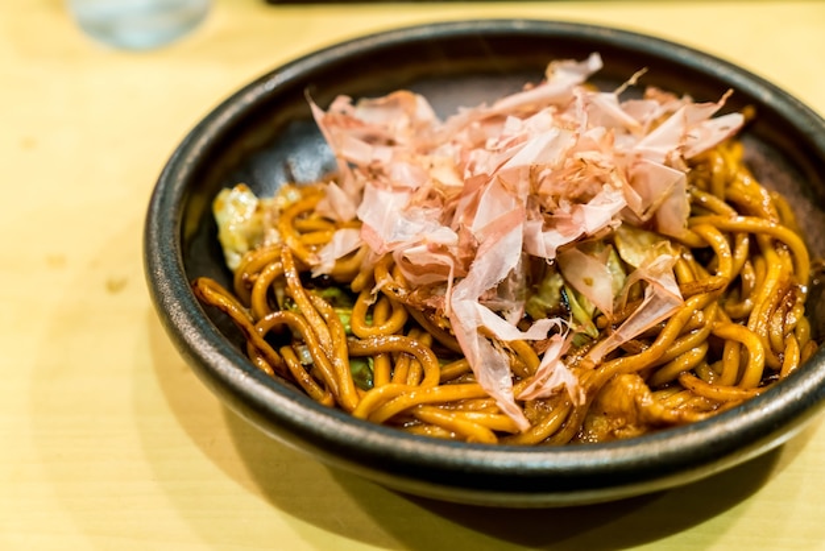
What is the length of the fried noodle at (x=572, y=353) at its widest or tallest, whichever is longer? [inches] 6.7
